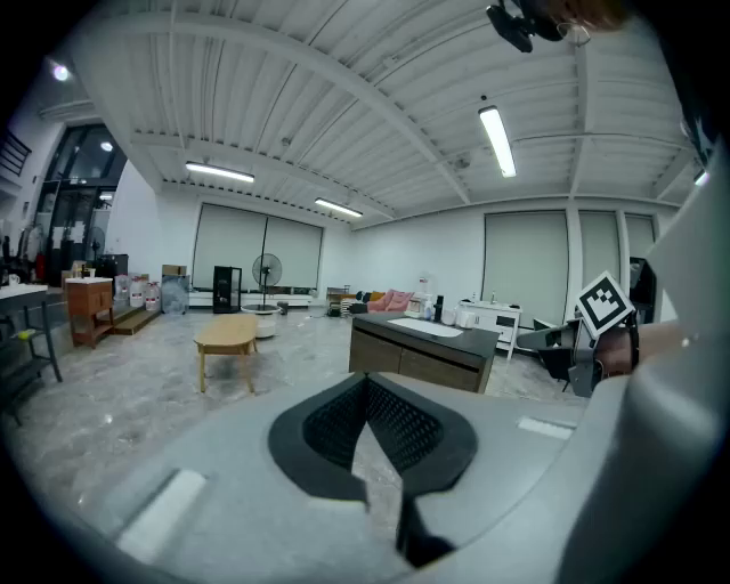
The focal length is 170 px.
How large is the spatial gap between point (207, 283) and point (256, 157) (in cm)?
318.0

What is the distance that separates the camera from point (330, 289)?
5.593 m

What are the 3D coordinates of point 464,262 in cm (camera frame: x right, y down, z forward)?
(206.9, -59.4, 323.7)

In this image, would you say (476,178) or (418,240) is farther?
(418,240)

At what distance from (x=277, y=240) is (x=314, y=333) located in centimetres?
313.8

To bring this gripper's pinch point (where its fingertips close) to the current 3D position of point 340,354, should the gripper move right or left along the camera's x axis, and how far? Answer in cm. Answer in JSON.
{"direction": "left", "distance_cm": 32.8}

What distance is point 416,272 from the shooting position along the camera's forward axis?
4.039 metres

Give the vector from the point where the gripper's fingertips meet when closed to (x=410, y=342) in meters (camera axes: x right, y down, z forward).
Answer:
(0.209, 0.191, 0.679)

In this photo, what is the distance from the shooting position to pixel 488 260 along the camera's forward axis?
2964 millimetres

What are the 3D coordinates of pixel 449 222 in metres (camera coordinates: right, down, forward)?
(1.913, -1.541, 3.477)

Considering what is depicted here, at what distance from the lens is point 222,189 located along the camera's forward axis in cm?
305.7

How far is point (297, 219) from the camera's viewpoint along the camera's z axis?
462.3 centimetres

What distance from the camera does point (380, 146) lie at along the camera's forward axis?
6.600 ft

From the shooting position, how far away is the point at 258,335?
224.0 centimetres

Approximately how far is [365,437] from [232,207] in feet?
17.051

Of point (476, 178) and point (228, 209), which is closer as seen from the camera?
point (476, 178)

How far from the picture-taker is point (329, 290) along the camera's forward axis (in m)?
5.567

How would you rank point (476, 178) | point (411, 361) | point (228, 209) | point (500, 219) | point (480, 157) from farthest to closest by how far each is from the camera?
point (228, 209) → point (500, 219) → point (476, 178) → point (480, 157) → point (411, 361)

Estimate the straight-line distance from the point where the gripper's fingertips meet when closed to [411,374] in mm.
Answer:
778

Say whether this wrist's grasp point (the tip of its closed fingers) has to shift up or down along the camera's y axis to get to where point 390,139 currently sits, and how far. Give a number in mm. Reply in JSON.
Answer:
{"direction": "up", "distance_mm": 2093}

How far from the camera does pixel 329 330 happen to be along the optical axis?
10.573ft

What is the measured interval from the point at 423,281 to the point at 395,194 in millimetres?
2013

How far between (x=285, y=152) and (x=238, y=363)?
3030 mm

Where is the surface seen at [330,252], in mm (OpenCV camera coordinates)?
(-1123, -1281, 5504)

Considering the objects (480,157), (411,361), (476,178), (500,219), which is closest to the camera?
(411,361)

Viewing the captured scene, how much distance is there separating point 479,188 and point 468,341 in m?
3.375

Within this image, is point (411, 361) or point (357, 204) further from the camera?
point (357, 204)
